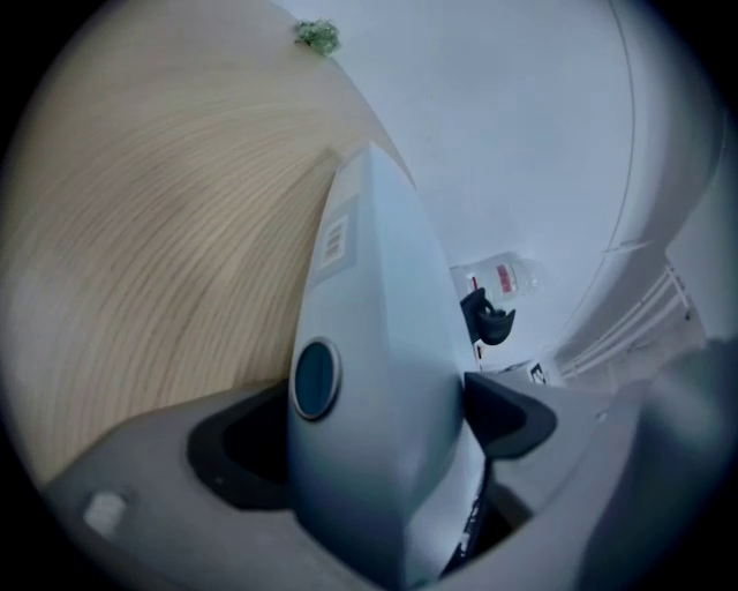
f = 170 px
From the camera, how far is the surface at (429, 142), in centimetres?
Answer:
64.1 centimeters.
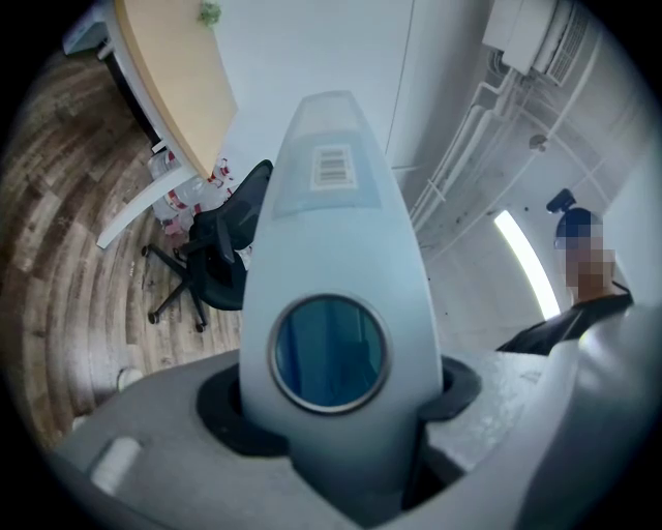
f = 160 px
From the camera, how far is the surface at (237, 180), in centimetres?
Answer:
143.1 centimeters.
